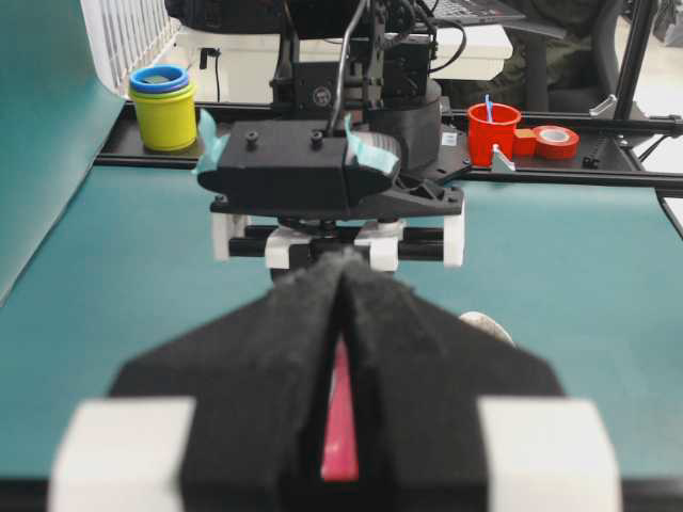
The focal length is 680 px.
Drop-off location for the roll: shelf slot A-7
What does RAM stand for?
Random access memory
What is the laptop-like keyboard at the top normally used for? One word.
Typing
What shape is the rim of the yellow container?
The rim of the yellow container is round.
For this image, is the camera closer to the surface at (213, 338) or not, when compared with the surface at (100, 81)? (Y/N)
Y
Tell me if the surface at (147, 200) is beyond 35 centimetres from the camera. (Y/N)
Y
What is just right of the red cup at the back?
A roll of red tape
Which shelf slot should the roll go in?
Slot A-7
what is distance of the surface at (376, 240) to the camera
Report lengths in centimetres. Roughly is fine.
around 34 centimetres
